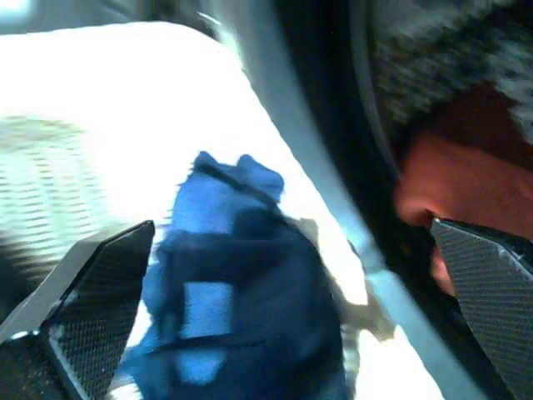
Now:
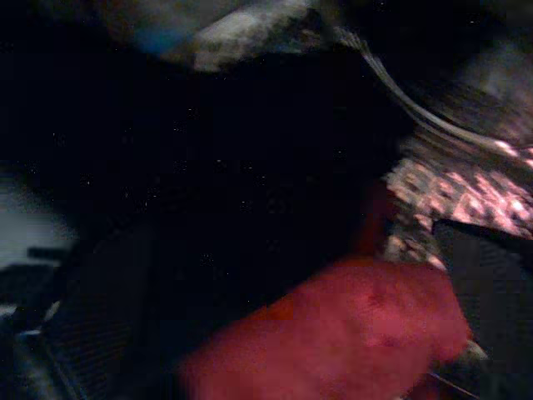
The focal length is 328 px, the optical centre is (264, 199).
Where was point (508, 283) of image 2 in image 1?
on the gripper
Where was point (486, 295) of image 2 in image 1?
on the gripper
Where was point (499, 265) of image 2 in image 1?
on the gripper
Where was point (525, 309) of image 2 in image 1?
on the gripper
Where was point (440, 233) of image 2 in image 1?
on the gripper
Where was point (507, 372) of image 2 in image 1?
on the gripper
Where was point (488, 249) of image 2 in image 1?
on the gripper
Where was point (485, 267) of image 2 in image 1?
on the gripper
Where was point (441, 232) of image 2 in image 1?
on the gripper
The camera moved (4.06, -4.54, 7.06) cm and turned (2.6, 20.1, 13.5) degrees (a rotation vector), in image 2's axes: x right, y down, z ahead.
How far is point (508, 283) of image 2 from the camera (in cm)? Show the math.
Same point in image 1: it moves with the camera, so can't triangulate
Depth by eye ≈ 7.3 cm
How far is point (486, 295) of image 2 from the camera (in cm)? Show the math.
Same point in image 1: it moves with the camera, so can't triangulate
Depth by eye ≈ 8.0 cm
